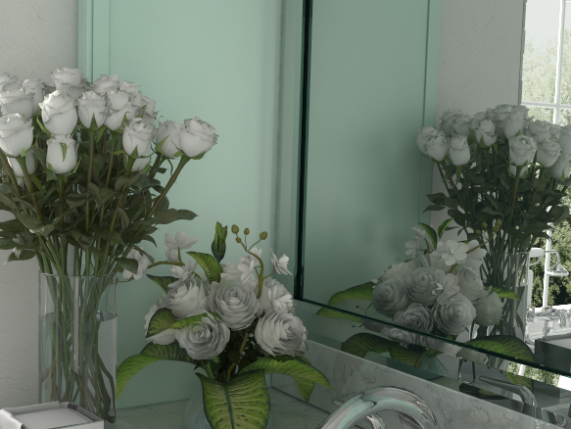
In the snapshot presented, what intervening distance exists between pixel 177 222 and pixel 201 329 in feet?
1.17

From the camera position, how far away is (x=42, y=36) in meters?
1.63

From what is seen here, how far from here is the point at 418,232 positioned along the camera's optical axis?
1506 millimetres

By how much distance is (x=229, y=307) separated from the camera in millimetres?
1474

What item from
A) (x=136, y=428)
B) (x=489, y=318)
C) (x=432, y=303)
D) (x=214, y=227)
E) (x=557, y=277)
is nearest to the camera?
(x=557, y=277)

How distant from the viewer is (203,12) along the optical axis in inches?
68.7

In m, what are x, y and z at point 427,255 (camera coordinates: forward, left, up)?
(1.49, -0.24, -0.07)

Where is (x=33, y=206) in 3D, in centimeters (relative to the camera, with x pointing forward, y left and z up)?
(138, 40, 1)

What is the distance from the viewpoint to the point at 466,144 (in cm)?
141

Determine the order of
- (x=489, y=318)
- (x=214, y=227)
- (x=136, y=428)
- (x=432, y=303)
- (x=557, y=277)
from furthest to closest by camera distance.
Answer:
(x=214, y=227), (x=136, y=428), (x=432, y=303), (x=489, y=318), (x=557, y=277)

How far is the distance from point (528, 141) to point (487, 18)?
215mm

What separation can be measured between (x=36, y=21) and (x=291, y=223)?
25.0 inches

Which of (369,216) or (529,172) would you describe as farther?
(369,216)

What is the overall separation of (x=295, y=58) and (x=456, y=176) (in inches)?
20.6

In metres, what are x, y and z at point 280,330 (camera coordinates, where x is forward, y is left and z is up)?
(1.49, 0.01, -0.20)

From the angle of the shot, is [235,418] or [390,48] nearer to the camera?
[235,418]

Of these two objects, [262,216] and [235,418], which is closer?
[235,418]

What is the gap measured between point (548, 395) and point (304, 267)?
0.67 metres

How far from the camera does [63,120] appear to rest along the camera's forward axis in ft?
4.27

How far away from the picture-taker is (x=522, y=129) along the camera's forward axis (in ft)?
4.29

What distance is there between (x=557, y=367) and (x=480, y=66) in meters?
0.48

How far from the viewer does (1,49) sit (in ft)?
5.24

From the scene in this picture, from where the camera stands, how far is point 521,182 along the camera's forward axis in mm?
1309
